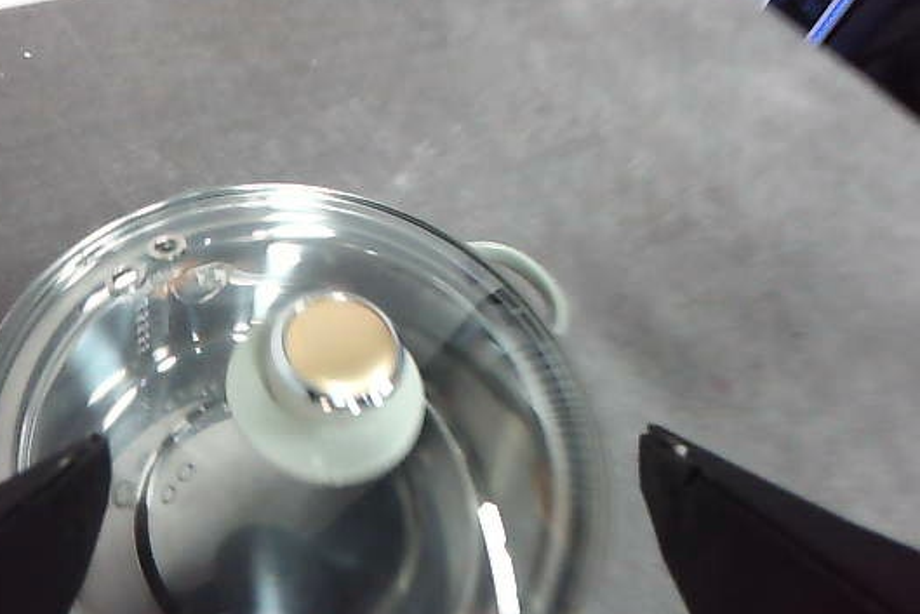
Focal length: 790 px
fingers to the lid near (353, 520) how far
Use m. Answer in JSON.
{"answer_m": 0.282}
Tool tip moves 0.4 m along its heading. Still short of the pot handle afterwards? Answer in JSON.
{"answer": false}
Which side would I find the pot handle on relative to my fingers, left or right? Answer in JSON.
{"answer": "right"}
